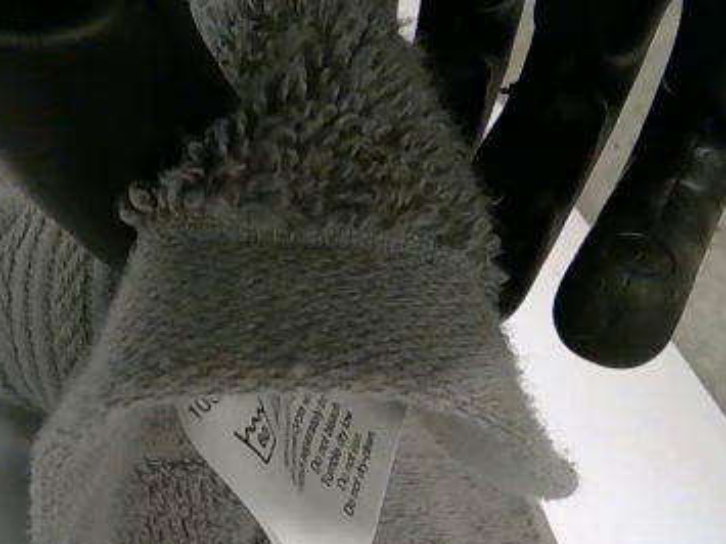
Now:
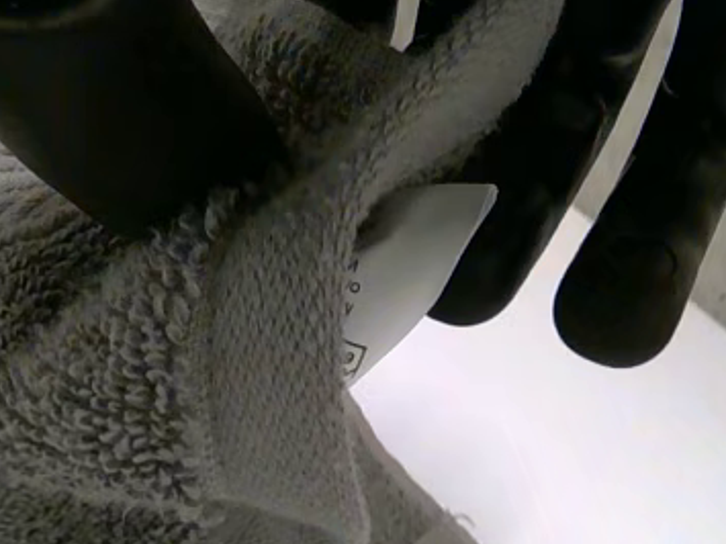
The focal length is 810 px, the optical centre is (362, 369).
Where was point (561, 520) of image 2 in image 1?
out of view
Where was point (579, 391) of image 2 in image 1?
[655, 543]
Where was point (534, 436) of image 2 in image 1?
out of view
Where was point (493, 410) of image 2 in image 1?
out of view
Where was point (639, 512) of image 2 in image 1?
out of view
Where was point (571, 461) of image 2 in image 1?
out of view
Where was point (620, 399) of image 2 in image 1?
out of view
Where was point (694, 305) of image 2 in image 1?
out of view
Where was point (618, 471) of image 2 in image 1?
out of view
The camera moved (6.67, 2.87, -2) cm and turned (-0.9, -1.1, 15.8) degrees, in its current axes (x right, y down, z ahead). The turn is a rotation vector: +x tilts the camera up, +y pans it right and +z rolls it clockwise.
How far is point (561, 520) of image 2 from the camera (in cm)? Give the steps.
Same point in image 1: out of view, so can't triangulate
Depth ~ 36.8 cm
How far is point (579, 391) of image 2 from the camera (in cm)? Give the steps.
Same point in image 1: (655, 543)
Lens distortion: small
Corrected for the turn = (655, 543) rotated by (0.9, 1.1, -15.8) degrees = (707, 442)
Shift in x = 707 - 579 = 128 px
Pixels from centre = 707 - 362 = 345 px
Depth = (focal length * move right - pixels from centre * move ahead) / shift = (810 * 6.67 - 345 * (-2)) / 128 = (5402.7 - (-690)) / 128 = 6092.7 / 128 = 47.6 cm
